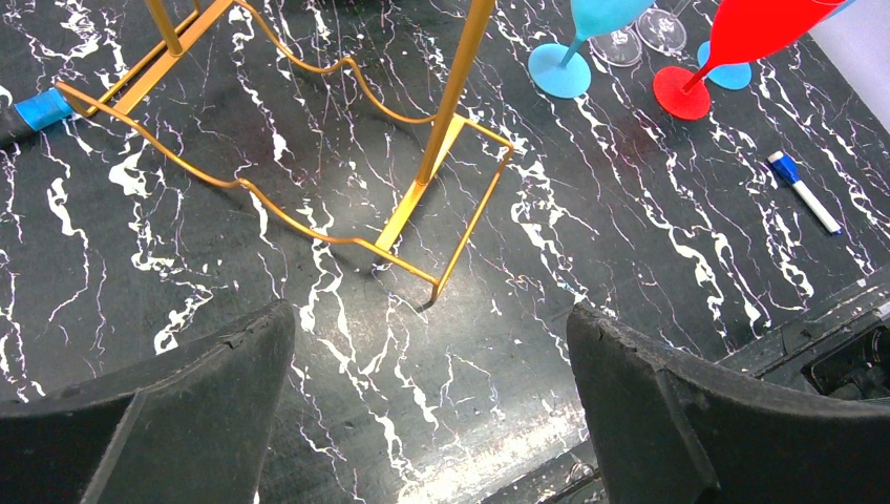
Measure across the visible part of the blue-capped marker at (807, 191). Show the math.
True size ≈ 11.2 cm
Endpoints: (773, 153), (841, 230)
Apparent size = √((841 − 773)² + (230 − 153)²) = 103 px
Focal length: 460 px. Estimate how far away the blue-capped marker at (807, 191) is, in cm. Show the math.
Depth = focal length × true size ÷ apparent size = 460 × 11.2 ÷ 103 = 50.0 cm
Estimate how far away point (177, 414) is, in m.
0.08
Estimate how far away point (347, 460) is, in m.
0.34
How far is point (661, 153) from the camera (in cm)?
49.7
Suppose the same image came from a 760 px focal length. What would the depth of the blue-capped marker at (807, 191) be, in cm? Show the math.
Depth = focal length × true size ÷ apparent size = 760 × 11.2 ÷ 103 = 82.6 cm
